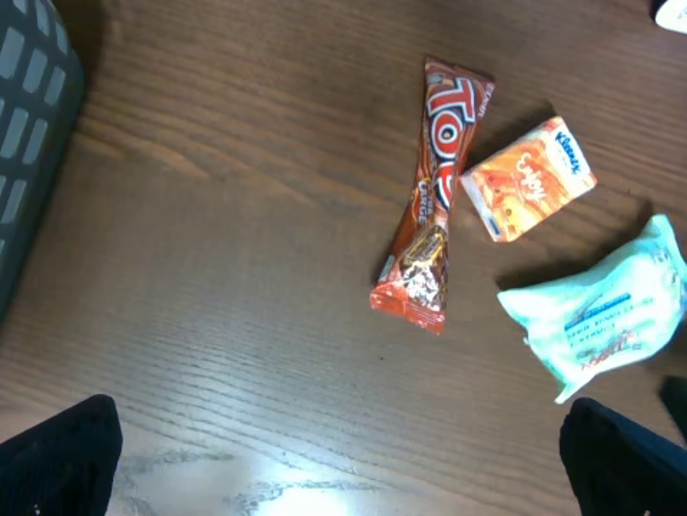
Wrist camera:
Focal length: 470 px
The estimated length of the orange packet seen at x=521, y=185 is 8 cm.
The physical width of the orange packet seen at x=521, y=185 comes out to 5 cm.
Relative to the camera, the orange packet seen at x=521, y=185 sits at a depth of 30 cm.
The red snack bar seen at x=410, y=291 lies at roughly 30 cm from the camera.
